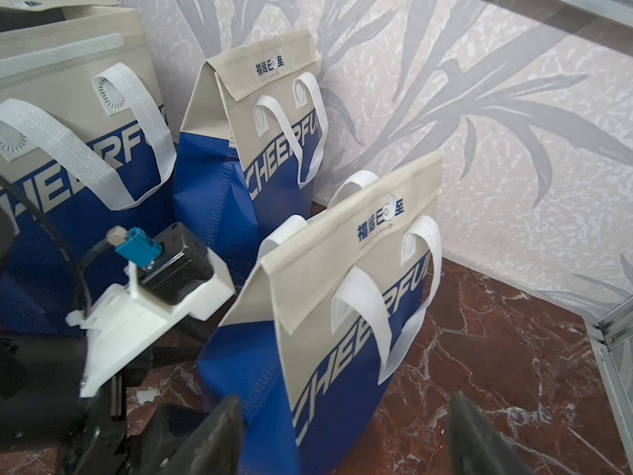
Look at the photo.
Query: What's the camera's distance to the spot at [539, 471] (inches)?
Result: 13.7 inches
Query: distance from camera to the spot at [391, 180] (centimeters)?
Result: 16.0 centimeters
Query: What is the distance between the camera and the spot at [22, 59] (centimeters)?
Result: 26.5 centimeters
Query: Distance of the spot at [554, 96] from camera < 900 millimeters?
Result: yes
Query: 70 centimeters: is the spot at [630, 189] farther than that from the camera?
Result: no
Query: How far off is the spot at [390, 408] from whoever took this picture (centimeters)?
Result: 36.9 centimeters
